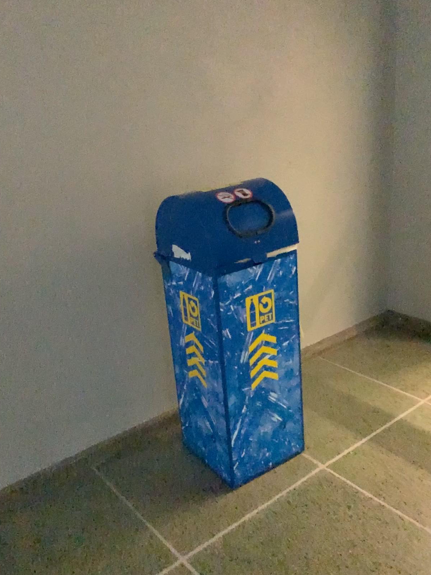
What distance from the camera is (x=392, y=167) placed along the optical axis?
3.12 metres

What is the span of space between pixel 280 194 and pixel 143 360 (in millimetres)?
916

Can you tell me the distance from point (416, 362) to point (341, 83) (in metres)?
1.45

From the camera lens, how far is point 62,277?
211cm

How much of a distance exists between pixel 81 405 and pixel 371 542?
1.18 metres

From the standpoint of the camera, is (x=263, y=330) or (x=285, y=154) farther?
(x=285, y=154)

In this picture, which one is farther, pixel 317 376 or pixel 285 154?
pixel 317 376

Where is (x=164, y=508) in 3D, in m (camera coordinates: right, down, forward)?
(-0.19, 0.80, 2.09)

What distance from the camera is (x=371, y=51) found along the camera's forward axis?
2871 mm

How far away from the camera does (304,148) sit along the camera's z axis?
273 centimetres

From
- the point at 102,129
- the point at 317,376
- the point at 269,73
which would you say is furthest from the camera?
the point at 317,376

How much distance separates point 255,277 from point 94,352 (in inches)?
29.9

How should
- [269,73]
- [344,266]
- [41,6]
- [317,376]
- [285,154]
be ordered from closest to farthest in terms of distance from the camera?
1. [41,6]
2. [269,73]
3. [285,154]
4. [317,376]
5. [344,266]

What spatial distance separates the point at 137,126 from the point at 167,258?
534 millimetres

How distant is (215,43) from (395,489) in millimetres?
1838

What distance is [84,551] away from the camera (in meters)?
1.91

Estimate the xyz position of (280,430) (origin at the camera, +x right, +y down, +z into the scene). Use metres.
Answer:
(0.25, 0.54, 2.18)

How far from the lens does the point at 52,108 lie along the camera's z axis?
194 centimetres

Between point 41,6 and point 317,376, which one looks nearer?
point 41,6

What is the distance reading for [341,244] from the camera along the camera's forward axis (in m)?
3.06

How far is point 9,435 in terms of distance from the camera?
213 cm

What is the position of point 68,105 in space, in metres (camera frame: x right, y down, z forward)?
(-0.51, -0.63, 1.98)

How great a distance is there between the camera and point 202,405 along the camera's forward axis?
215cm
